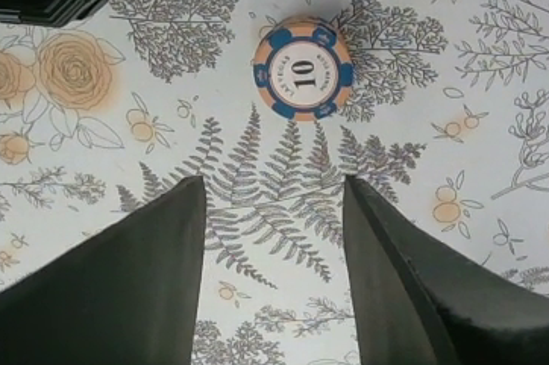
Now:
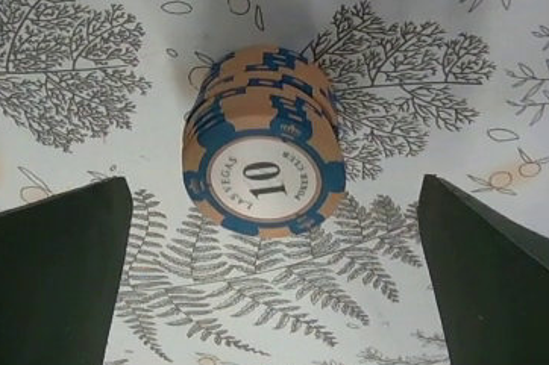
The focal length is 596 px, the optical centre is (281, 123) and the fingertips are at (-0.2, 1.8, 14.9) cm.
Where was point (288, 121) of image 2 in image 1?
[323, 33]
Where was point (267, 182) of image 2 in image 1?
[305, 76]
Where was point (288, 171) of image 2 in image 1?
[319, 69]
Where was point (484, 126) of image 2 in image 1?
[441, 85]
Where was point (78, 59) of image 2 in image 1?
[193, 14]
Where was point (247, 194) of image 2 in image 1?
[292, 84]
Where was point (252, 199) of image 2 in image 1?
[294, 88]
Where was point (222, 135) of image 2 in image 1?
[283, 39]
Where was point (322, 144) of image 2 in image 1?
[341, 52]
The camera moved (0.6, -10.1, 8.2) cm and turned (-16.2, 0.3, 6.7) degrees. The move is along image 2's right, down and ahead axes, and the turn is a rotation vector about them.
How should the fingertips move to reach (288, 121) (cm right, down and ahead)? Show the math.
Match in image 1: (323, 33)
Lens distortion: small
Without the rotation = (323, 33) rotated by (16.2, -0.3, -6.7) degrees = (301, -156)
Parallax in y = -156 - 121 = -277 px
Pixels from centre = -156 - 123 = -279 px
Depth = (focal length * move down - pixels from centre * move ahead) / parallax = (596 * (-10.1) - (-279) * 8.2) / (-277) = (-6019.6 - (-2287.8)) / (-277) = -3731.8 / (-277) = 13.5 cm
Right of the camera = (x - centre x) * depth / focal length = (288 - 281) * 13.5 / 596 = 0.2 cm
Down from the camera = (y - centre y) * depth / focal length = (121 - 123) * 13.5 / 596 = 0.0 cm
From the fingertips = (right, down, depth) - fingertips = (0.2, 0.0, 13.5) - (-0.2, 1.8, 14.9) = (0.4, -1.8, -1.4) cm
Between the fingers? no
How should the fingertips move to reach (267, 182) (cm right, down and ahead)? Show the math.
Match in image 1: (305, 76)
Lens distortion: small
Without the rotation = (305, 76) rotated by (16.2, -0.3, -6.7) degrees = (287, -104)
Parallax in y = -104 - 182 = -286 px
Pixels from centre = -104 - 123 = -227 px
Depth = (focal length * move down - pixels from centre * move ahead) / parallax = (596 * (-10.1) - (-227) * 8.2) / (-286) = (-6019.6 - (-1861.4)) / (-286) = -4158.2 / (-286) = 14.5 cm
Right of the camera = (x - centre x) * depth / focal length = (267 - 281) * 14.5 / 596 = -0.3 cm
Down from the camera = (y - centre y) * depth / focal length = (182 - 123) * 14.5 / 596 = 1.4 cm
From the fingertips = (right, down, depth) - fingertips = (-0.3, 1.4, 14.5) - (-0.2, 1.8, 14.9) = (-0.1, -0.4, -0.4) cm
Between the fingers? yes
